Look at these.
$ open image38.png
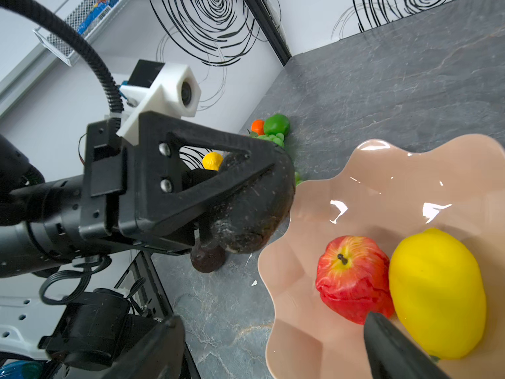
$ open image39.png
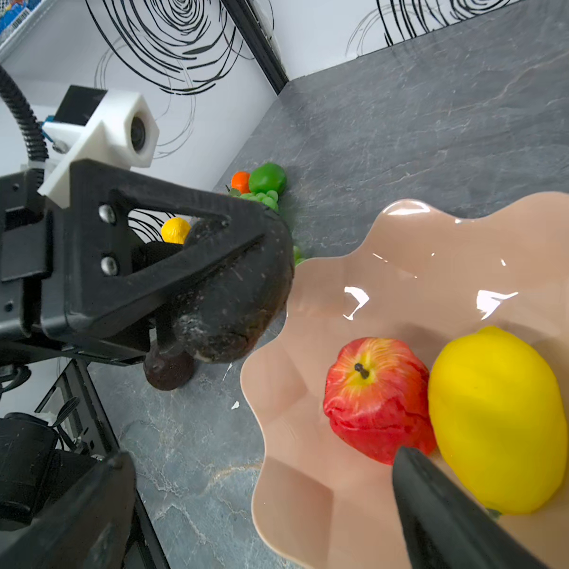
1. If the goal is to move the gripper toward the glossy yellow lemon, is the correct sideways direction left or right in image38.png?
Right
